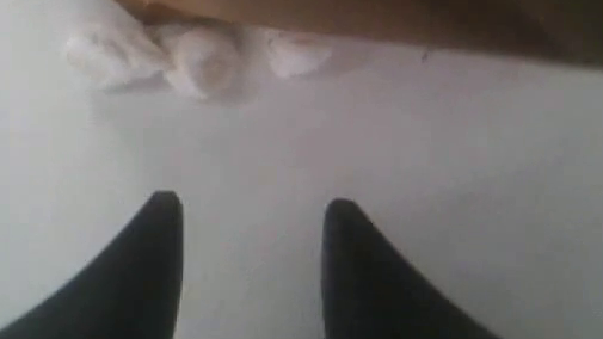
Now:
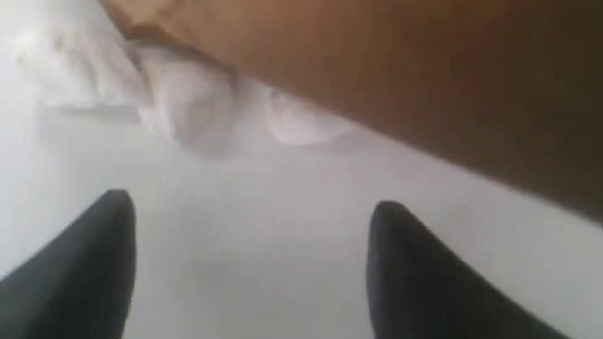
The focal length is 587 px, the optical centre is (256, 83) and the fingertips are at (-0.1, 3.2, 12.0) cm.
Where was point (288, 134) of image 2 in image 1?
[286, 69]
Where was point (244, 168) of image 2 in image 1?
[258, 105]
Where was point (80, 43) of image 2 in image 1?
[110, 35]
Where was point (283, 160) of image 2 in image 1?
[288, 93]
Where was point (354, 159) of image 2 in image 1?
[349, 78]
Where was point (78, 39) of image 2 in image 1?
[108, 33]
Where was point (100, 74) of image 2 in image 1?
[131, 55]
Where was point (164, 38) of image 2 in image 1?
[173, 16]
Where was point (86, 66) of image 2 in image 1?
[119, 51]
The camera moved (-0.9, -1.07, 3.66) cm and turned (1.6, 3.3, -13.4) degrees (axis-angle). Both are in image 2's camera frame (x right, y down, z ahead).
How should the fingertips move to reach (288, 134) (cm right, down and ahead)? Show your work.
Match in image 1: (286, 69)
Lens distortion: small
With the camera's turn undone = (286, 69) rotated by (-1.6, -3.3, 13.4) degrees = (253, 89)
Parallax in y = 89 − 134 = -45 px
Pixels from centre = 89 − 83 = 6 px
Depth = (focal length × move down − pixels from centre × move ahead) / parallax = (587 × (-1.07) − 6 × 3.66) / (-45) = (-628.09 − 21.96) / (-45) = -650.05 / (-45) = 14.4 cm
Right of the camera = (x − centre x) × depth / focal length = (288 − 256) × 14.4 / 587 = 0.8 cm
Down from the camera = (y − centre y) × depth / focal length = (134 − 83) × 14.4 / 587 = 1.3 cm
From the fingertips = (right, down, depth) − fingertips = (0.8, 1.3, 14.4) − (-0.1, 3.2, 12.0) = (0.9, -1.9, 2.4) cm
Between the fingers? no
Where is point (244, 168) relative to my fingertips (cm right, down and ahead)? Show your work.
Match in image 1: (258, 105)
Lens distortion: small
With the camera's turn undone = (258, 105) rotated by (-1.6, -3.3, 13.4) degrees = (217, 117)
Parallax in y = 117 − 168 = -51 px
Pixels from centre = 117 − 83 = 34 px
Depth = (focal length × move down − pixels from centre × move ahead) / parallax = (587 × (-1.07) − 34 × 3.66) / (-51) = (-628.09 − 124.44) / (-51) = -752.53 / (-51) = 14.8 cm
Right of the camera = (x − centre x) × depth / focal length = (244 − 256) × 14.8 / 587 = -0.3 cm
Down from the camera = (y − centre y) × depth / focal length = (168 − 83) × 14.8 / 587 = 2.1 cm
From the fingertips = (right, down, depth) − fingertips = (-0.3, 2.1, 14.8) − (-0.1, 3.2, 12.0) = (-0.2, -1.1, 2.8) cm
Between the fingers? no
